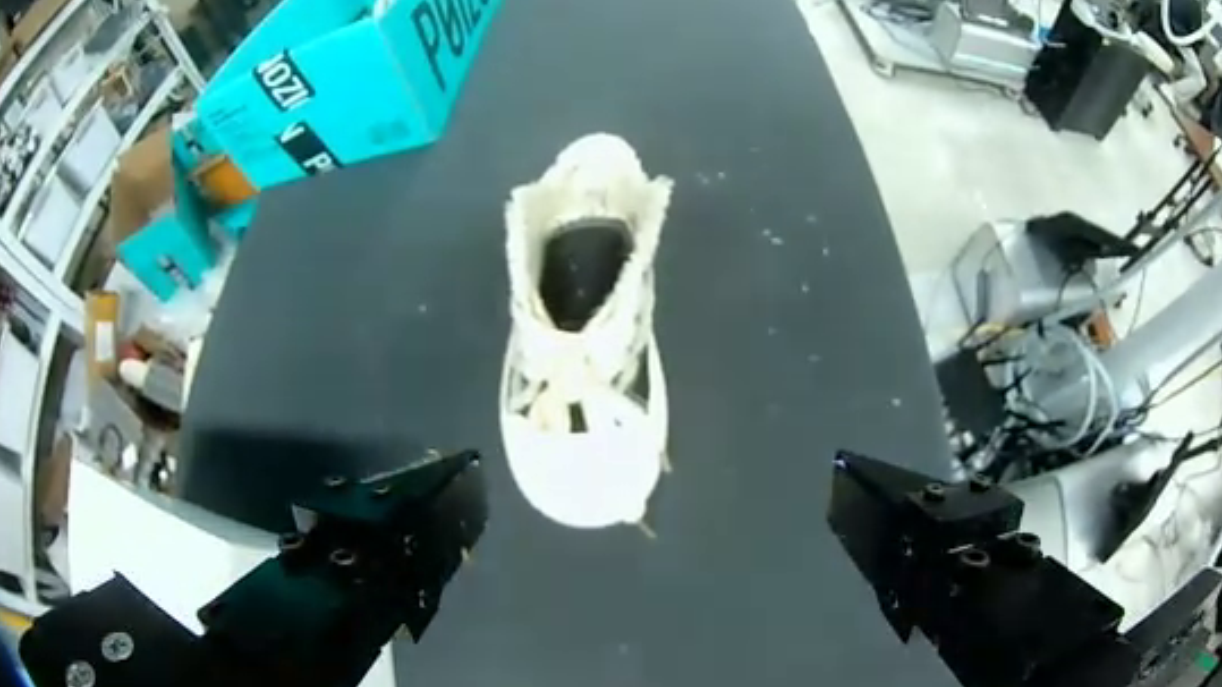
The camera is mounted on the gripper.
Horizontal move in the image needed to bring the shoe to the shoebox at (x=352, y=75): left.
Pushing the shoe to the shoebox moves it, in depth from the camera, farther
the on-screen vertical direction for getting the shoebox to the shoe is down
